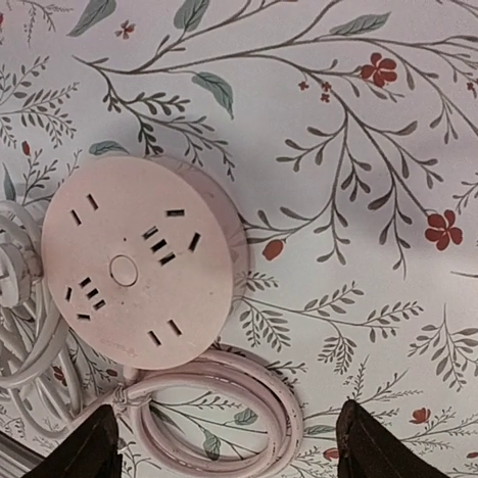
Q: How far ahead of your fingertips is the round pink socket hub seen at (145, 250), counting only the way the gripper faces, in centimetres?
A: 7
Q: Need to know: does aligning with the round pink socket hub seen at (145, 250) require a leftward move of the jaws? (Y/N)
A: Y.
